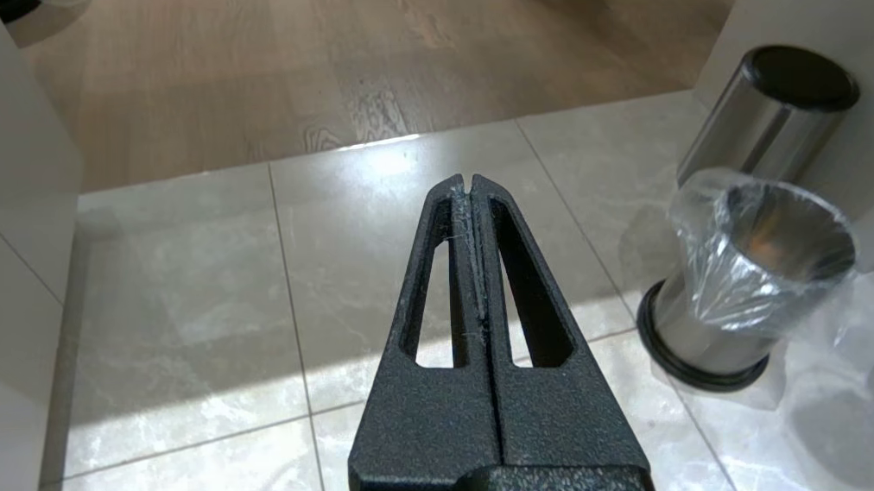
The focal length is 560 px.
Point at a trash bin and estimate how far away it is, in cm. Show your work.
Position in the image: (785, 98)
Opposite edges: (718, 100), (811, 155)
Size in the image = sqrt((811 - 718)**2 + (155 - 100)**2) = 108 px
Actual size ~ 19.5 cm
Distance from the camera = focal length * actual size / size in the image = 560 * 19.5 / 108 = 101.1 cm
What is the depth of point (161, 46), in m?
1.653
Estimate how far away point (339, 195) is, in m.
1.258
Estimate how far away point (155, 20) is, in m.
1.748
